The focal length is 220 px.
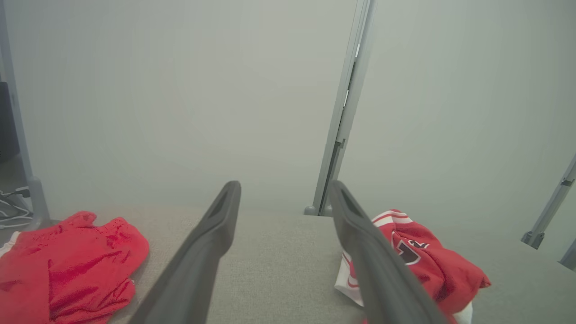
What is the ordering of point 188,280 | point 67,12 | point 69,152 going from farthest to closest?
point 69,152
point 67,12
point 188,280

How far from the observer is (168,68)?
0.607m

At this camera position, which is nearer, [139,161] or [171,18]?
[171,18]

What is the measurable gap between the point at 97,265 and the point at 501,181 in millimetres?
1217

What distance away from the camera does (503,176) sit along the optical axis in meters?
0.832

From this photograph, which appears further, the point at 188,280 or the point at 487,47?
the point at 487,47

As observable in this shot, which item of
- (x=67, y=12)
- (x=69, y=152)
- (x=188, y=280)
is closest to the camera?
(x=188, y=280)

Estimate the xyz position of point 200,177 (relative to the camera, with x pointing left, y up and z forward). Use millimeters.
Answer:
(287, -18, 727)

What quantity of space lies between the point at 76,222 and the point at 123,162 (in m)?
0.459

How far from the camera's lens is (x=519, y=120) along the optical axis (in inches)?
29.72

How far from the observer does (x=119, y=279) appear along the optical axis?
8.84 inches

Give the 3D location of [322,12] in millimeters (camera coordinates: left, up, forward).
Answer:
(-96, 441, 600)

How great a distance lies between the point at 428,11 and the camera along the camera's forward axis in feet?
2.025

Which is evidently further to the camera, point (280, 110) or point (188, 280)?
point (280, 110)

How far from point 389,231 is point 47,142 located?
958 mm

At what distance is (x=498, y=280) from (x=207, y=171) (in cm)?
74.9

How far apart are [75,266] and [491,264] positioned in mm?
647

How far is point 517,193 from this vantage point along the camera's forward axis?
86.6 cm

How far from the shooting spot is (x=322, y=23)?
0.609 meters

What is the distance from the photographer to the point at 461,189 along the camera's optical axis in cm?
83.6

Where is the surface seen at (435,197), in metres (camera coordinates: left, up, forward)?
(-0.570, -0.099, 0.838)

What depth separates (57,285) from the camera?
0.200m

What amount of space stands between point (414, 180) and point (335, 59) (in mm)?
514
